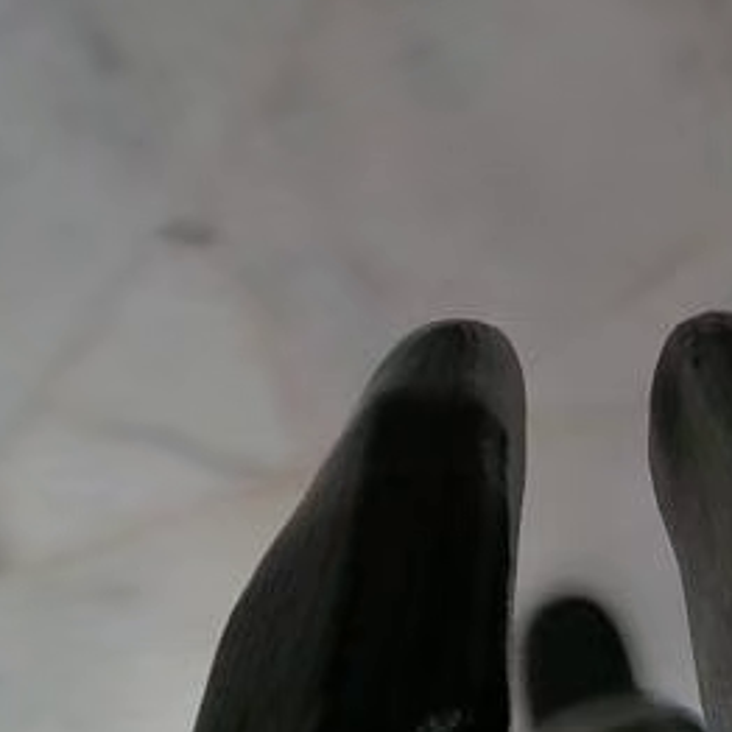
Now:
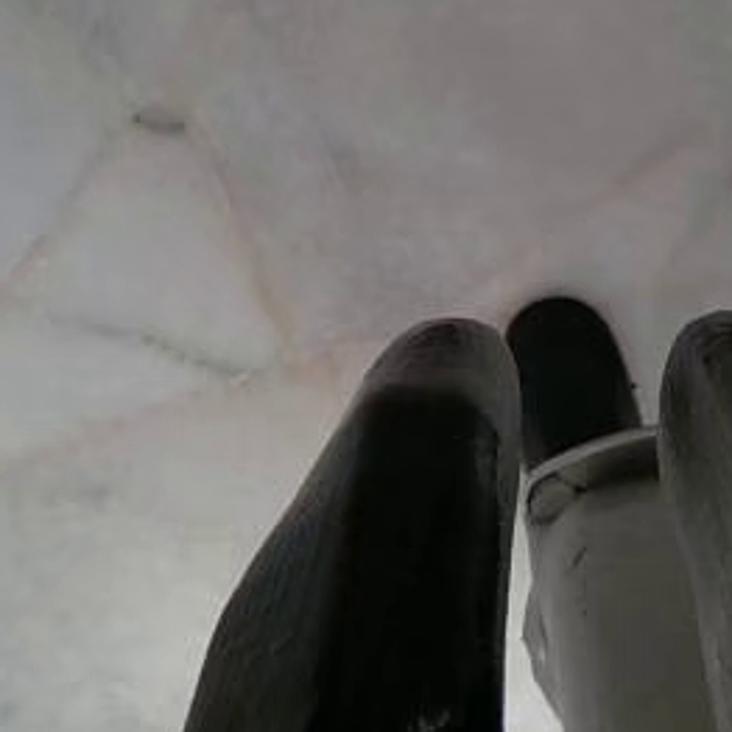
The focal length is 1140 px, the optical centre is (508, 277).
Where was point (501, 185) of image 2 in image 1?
[516, 294]
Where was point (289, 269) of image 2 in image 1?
[309, 375]
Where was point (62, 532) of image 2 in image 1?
[84, 634]
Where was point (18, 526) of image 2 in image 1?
[41, 629]
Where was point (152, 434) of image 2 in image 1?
[174, 537]
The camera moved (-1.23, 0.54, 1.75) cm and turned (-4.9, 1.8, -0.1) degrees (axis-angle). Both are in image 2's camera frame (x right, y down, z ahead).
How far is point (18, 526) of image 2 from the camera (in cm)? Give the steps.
Same point in image 1: (41, 629)
Lens distortion: small
With the camera's turn undone = (41, 629) rotated by (4.9, -1.8, 0.1) degrees = (9, 528)
Shift in x = 9 − 18 = -9 px, too small to triangulate
Estimated depth ≈ 68.2 cm
